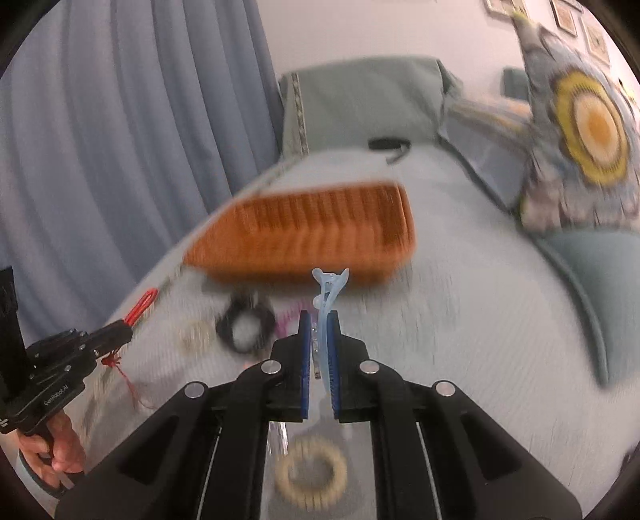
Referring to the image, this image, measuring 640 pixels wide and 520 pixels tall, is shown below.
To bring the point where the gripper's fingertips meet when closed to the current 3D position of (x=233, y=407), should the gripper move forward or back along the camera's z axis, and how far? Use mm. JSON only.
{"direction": "back", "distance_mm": 71}

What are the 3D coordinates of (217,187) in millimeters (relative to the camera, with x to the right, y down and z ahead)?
(-354, -251, 779)

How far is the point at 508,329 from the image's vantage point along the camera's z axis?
7.53 inches

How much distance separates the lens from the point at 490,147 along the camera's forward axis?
0.451 meters

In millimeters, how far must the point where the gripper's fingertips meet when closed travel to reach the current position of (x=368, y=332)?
116

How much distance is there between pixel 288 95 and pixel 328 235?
3.339ft

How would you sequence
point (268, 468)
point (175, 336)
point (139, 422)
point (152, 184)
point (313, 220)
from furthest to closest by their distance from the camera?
point (152, 184) > point (313, 220) > point (175, 336) > point (139, 422) > point (268, 468)

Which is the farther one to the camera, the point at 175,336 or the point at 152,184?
the point at 152,184

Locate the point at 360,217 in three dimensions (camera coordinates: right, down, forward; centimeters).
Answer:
(6.3, -6.6, 37.4)

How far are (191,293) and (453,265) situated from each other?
0.374 m

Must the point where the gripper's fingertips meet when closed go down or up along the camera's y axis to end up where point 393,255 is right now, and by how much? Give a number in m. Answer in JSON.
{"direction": "up", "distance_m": 0.041}

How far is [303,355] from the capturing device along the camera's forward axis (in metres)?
0.087

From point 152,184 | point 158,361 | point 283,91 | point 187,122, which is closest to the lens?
point 158,361

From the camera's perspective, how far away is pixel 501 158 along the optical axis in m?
0.396

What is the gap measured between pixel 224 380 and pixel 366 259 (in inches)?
7.18

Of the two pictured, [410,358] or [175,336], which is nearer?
[410,358]

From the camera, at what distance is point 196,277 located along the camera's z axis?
0.370 metres

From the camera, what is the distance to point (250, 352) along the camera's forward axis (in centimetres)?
22.4

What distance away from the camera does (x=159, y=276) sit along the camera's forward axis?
1.369 feet

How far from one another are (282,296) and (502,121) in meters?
0.609

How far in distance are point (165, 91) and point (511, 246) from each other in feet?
2.951

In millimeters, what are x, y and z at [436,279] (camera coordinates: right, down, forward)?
(138, 23, 269)

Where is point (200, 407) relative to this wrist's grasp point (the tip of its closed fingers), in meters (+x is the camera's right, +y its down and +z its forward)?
(-0.037, 0.008, -0.071)

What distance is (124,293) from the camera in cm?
46.5

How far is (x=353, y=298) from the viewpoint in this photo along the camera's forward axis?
270 mm

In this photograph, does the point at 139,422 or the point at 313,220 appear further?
the point at 313,220

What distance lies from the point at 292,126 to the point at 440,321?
3.699ft
